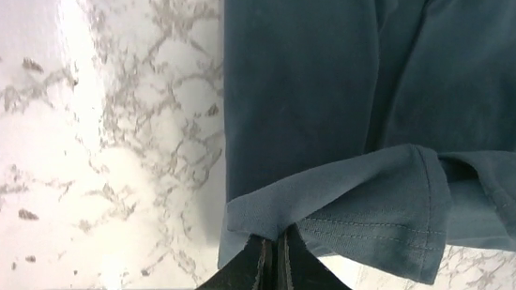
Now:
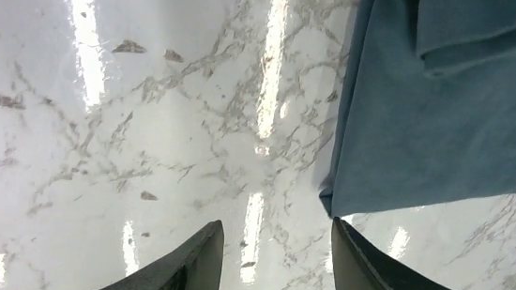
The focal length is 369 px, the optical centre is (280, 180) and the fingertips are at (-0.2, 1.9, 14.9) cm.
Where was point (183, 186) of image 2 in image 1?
[65, 204]
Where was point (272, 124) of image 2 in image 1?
[152, 138]
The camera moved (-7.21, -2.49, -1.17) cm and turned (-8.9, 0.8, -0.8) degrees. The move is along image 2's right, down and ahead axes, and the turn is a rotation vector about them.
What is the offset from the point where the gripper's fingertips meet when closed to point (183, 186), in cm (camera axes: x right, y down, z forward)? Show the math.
Same point in image 1: (65, 204)
Lens distortion: small
Without the rotation = (65, 204) rotated by (8.9, -0.8, 0.8) degrees = (58, 143)
Shift in x = 58 - 183 = -125 px
Pixels from centre = 58 - 280 = -222 px
Depth = (focal length · move right - pixels from centre · move ahead) / shift = (369 · (-7.21) - (-222) · (-1.17)) / (-125) = (-2660.49 - 259.74) / (-125) = -2920.23 / (-125) = 23.4 cm
Right of the camera = (x - centre x) · depth / focal length = (183 - 280) · 23.4 / 369 = -6.2 cm
Down from the camera = (y - centre y) · depth / focal length = (186 - 180) · 23.4 / 369 = 0.4 cm
Offset = (right, down, depth) - fingertips = (-6.2, 0.4, 23.4) - (-0.2, 1.9, 14.9) = (-6.0, -1.5, 8.5) cm
Would closing now pinch that exact spot? no
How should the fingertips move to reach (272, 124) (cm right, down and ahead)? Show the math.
Same point in image 1: (152, 138)
Lens distortion: small
Without the rotation = (152, 138) rotated by (8.9, -0.8, 0.8) degrees = (143, 76)
Shift in x = 143 - 272 = -129 px
Pixels from centre = 143 - 280 = -137 px
Depth = (focal length · move right - pixels from centre · move ahead) / shift = (369 · (-7.21) - (-137) · (-1.17)) / (-129) = (-2660.49 - 160.29) / (-129) = -2820.78 / (-129) = 21.9 cm
Right of the camera = (x - centre x) · depth / focal length = (272 - 280) · 21.9 / 369 = -0.5 cm
Down from the camera = (y - centre y) · depth / focal length = (124 - 180) · 21.9 / 369 = -3.3 cm
Offset = (right, down, depth) - fingertips = (-0.5, -3.3, 21.9) - (-0.2, 1.9, 14.9) = (-0.3, -5.2, 7.0) cm
Would closing now pinch that exact spot? no
